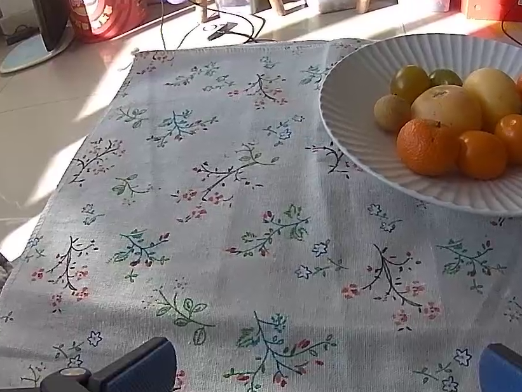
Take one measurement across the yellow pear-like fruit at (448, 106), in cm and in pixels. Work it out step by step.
True size ≈ 4.5 cm
Endpoints: (421, 96), (483, 120)
Size in the image = √((483 - 421)² + (120 - 96)²) = 66 px
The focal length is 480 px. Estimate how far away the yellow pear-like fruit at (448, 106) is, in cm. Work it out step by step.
Distance from the camera = focal length · true size / size in the image = 480 · 4.5 / 66 = 32.7 cm
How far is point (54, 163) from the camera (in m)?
0.886
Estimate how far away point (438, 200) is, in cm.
24.5
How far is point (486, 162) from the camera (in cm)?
28.2
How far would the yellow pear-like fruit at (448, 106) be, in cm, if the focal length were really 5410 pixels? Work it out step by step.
Distance from the camera = focal length · true size / size in the image = 5410 · 4.5 / 66 = 368.9 cm
